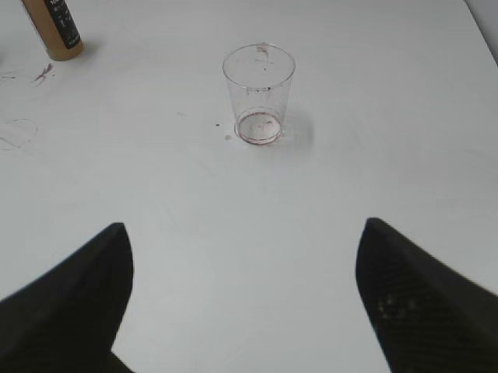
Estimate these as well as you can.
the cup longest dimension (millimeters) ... 103
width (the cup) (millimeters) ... 60
